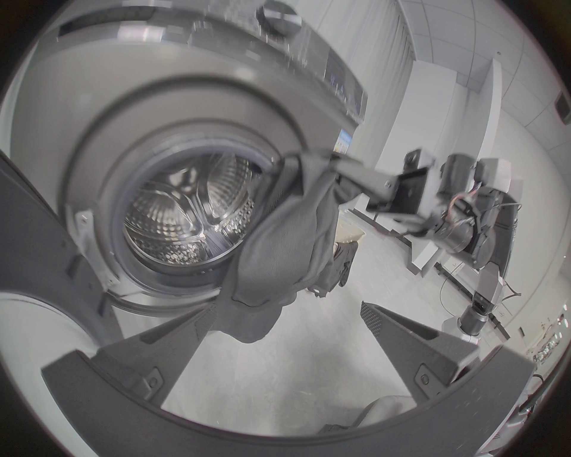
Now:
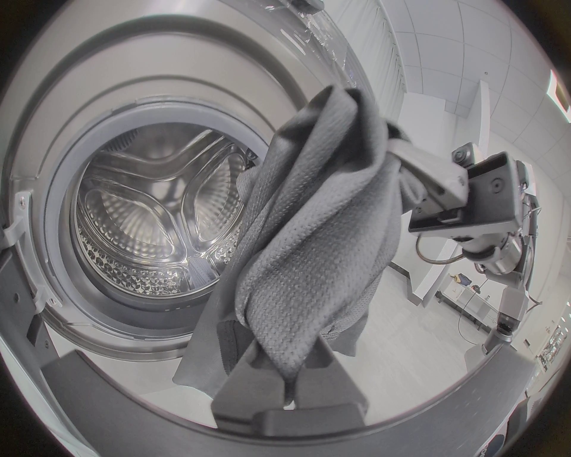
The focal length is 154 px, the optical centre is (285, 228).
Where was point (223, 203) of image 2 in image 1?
[231, 182]
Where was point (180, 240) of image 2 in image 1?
[197, 217]
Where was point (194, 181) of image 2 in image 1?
[206, 167]
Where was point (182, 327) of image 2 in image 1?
[208, 284]
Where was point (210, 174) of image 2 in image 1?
[219, 160]
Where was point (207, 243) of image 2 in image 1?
[219, 218]
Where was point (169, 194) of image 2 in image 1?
[185, 181]
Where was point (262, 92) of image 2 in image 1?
[255, 114]
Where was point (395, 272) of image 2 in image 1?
[399, 242]
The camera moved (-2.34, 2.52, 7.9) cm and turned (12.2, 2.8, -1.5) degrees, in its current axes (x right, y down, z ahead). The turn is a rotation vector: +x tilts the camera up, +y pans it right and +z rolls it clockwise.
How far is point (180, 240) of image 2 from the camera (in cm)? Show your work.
In image 1: (197, 217)
Lens distortion: too large to triangulate
Estimated depth ~ 42.3 cm
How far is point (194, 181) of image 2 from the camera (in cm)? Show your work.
In image 1: (206, 167)
Lens distortion: too large to triangulate
Estimated depth ~ 36.9 cm
